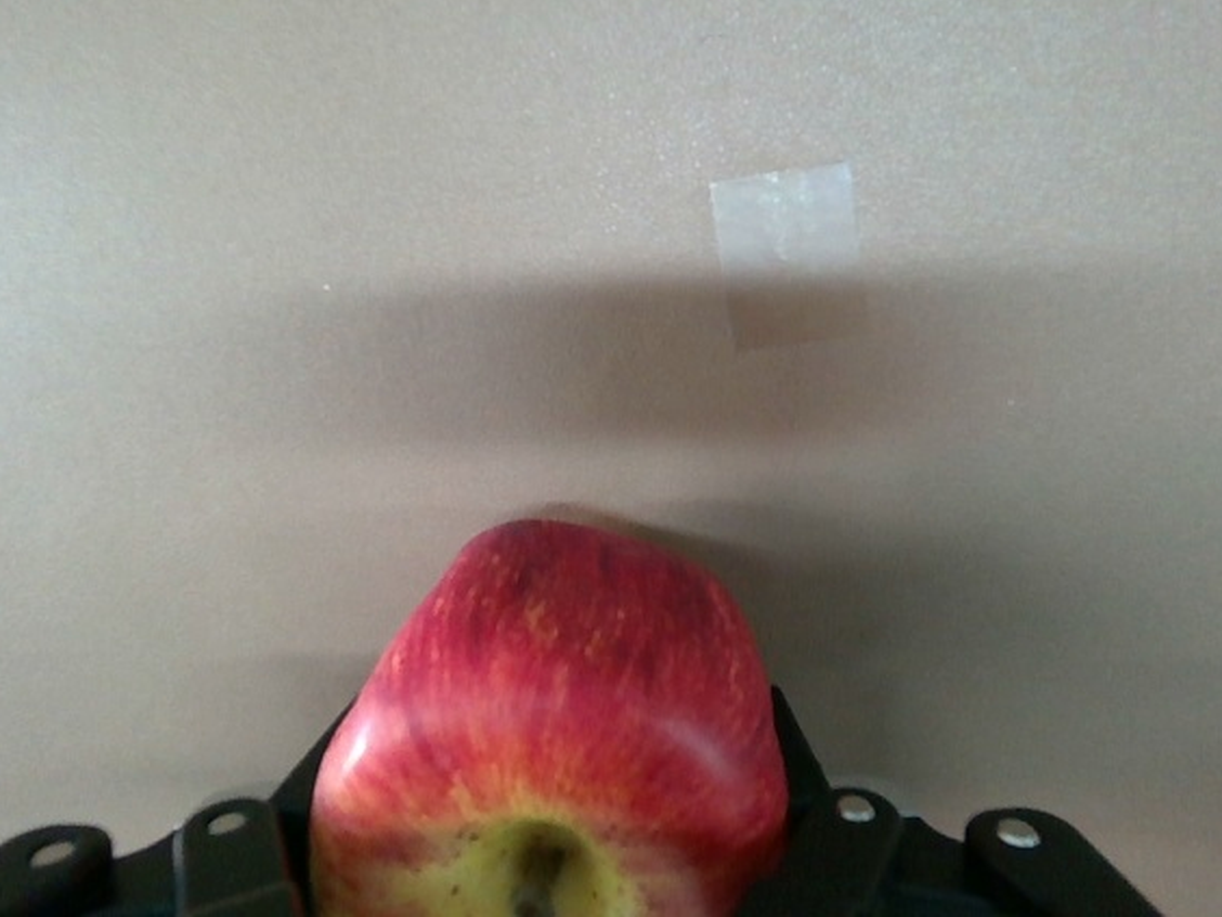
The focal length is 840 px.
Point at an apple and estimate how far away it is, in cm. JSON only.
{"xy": [557, 748], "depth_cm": 10.0}
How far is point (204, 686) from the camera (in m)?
0.175
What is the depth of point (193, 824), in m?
0.111
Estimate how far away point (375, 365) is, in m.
0.156
